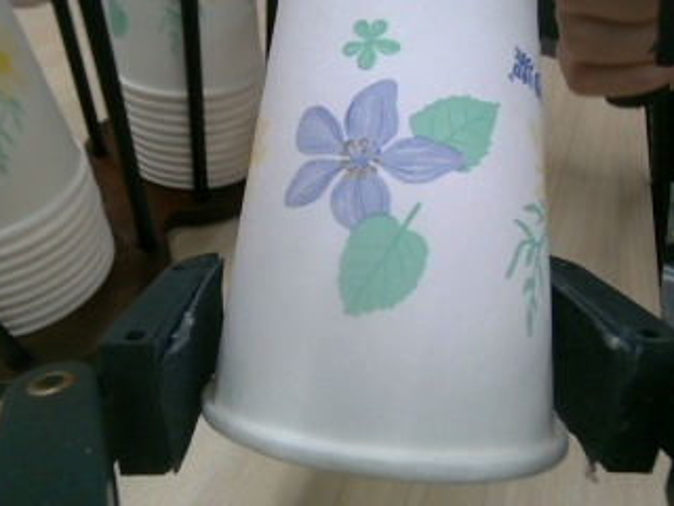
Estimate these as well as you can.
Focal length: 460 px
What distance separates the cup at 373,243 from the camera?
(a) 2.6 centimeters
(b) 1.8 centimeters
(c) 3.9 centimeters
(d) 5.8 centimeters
d
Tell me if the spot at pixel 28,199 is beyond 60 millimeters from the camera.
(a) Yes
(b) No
a
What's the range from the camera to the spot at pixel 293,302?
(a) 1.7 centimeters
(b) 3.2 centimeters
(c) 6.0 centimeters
c
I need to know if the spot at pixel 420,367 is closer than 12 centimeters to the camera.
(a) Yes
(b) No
a
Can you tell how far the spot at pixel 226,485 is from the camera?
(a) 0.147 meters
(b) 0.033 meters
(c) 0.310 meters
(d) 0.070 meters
a
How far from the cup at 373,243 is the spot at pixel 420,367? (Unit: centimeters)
1.6 centimeters
